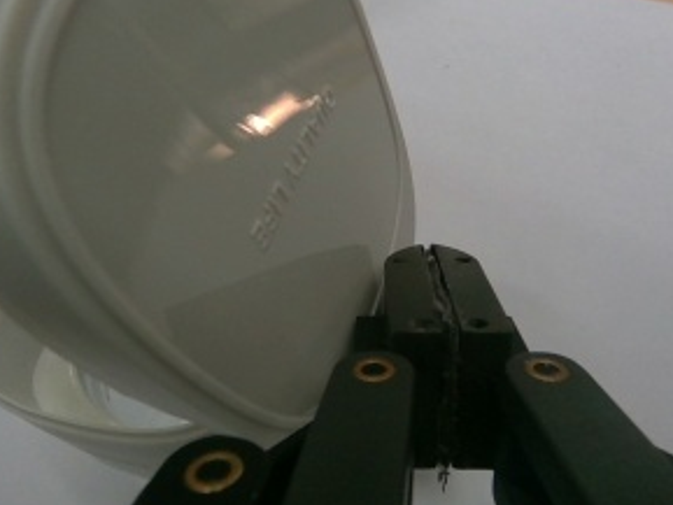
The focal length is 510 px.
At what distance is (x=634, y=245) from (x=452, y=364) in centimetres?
18.2

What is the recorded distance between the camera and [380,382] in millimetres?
71

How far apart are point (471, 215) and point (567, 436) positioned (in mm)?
199

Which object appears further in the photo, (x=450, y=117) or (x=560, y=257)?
(x=450, y=117)

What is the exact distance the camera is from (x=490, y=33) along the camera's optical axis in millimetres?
341

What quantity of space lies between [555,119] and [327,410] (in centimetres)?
26.5

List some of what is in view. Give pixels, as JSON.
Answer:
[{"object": "lid", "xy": [171, 178]}]

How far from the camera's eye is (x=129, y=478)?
20.3cm

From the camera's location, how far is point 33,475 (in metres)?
0.21

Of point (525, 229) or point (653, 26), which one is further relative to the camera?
point (653, 26)

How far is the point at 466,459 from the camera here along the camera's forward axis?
8.2 cm

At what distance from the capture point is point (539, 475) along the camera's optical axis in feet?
0.19

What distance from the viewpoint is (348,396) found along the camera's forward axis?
0.07 m

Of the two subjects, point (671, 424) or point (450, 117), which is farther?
point (450, 117)

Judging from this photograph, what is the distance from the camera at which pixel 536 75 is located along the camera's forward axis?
0.998 feet

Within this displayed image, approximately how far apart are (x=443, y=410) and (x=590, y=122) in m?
0.25

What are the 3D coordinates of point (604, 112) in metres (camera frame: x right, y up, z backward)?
(0.152, 0.079, -0.274)

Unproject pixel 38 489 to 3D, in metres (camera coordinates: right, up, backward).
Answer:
(-0.116, -0.093, -0.208)
